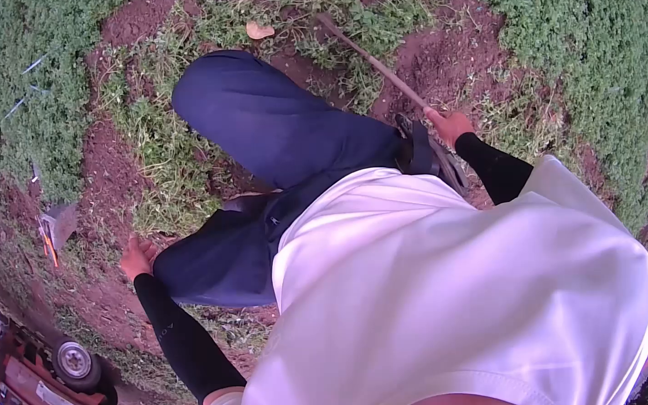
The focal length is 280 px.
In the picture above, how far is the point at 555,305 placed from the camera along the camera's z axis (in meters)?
0.112

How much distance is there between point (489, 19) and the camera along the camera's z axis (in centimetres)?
66.4

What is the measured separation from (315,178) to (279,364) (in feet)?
0.882

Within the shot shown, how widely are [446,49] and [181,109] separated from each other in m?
0.753

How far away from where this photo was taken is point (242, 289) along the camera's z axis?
505mm

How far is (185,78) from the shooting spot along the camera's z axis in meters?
0.345

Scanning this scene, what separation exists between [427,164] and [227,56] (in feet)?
1.076

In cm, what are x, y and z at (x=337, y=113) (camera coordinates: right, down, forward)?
(1.9, -13.3, 40.8)

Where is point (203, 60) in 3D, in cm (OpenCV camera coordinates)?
(-17.9, -20.0, 34.0)

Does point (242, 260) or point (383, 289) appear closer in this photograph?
point (383, 289)

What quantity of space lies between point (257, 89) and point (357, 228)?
218 mm

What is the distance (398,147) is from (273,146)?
205 mm

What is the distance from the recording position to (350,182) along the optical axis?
0.389 m

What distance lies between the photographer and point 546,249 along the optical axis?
0.141m

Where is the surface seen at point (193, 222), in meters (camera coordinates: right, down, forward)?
(-0.451, 0.076, 0.890)

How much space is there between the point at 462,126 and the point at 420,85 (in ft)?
0.900

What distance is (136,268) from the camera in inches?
18.15

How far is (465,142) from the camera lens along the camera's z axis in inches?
19.11

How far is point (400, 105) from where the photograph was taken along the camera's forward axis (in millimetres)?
787
